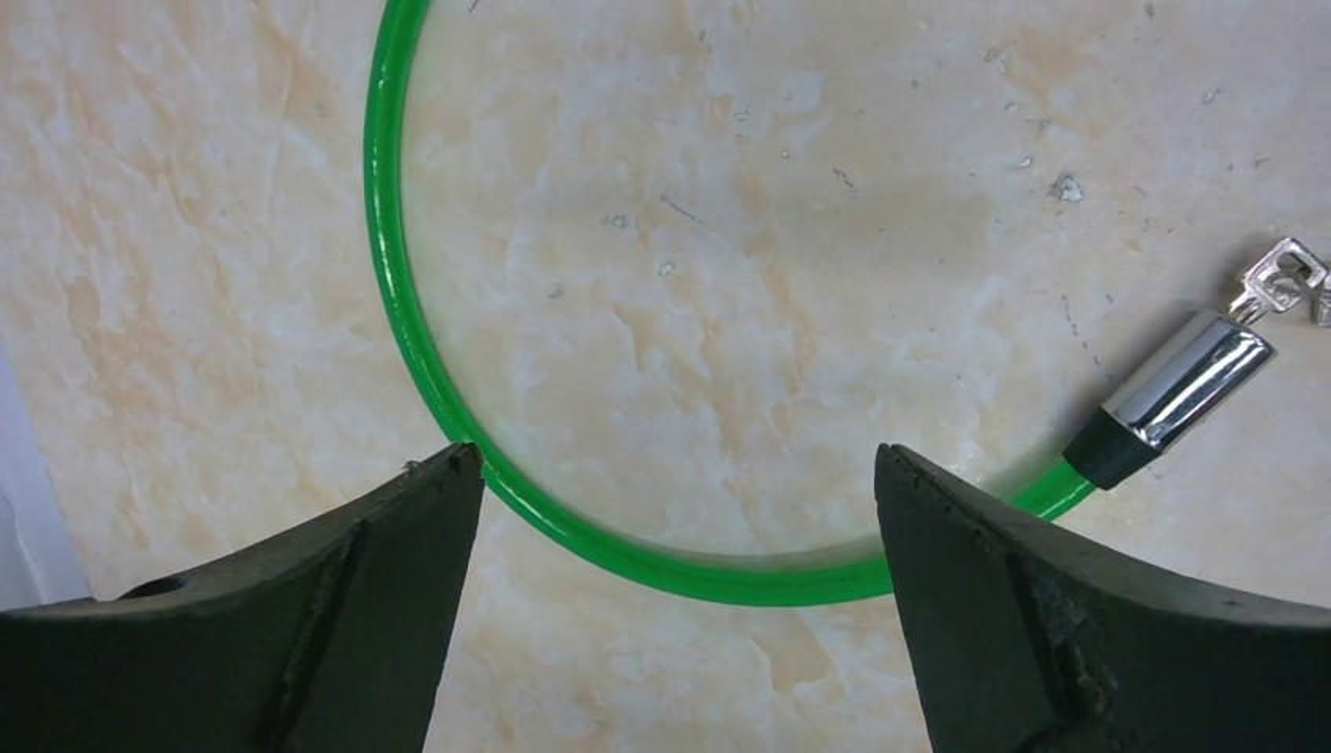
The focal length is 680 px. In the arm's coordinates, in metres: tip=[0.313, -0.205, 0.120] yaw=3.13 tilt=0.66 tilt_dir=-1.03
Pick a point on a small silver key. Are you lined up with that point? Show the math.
Small silver key: pixel (1287, 273)
Spot straight below the gripper: (788, 347)
Error right in the picture: about 0.139 m
Error up in the picture: about 0.035 m
Picture right, in the arm's axes = (cos(yaw), sin(yaw)) = (cos(3.13), sin(3.13)) = (-1.000, 0.012)
Picture up, in the arm's axes = (-sin(yaw), cos(yaw)) = (-0.012, -1.000)
Move = error right * picture right + error up * picture up = 0.139 * (-1.000, 0.012) + 0.035 * (-0.012, -1.000) = (-0.139, -0.033) m
New position = tip + move = (0.313, -0.205) + (-0.139, -0.033) = (0.174, -0.238) m
Distance to move = sqrt((-0.139)^2 + (-0.033)^2) = 0.143 m
Lined up (within 0.02 m)? 0.143 >= 0.02, so no
